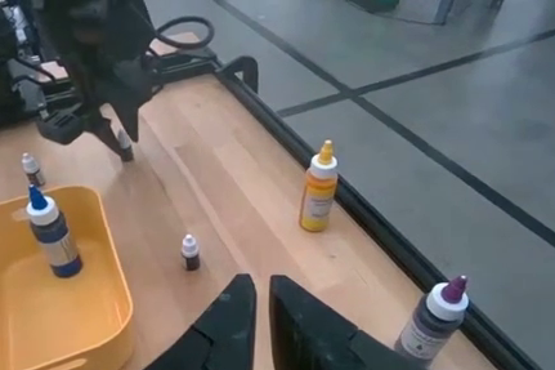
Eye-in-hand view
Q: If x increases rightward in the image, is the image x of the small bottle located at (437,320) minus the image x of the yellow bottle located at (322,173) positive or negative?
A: positive
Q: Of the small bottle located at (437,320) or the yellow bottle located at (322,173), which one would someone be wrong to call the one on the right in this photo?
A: the yellow bottle
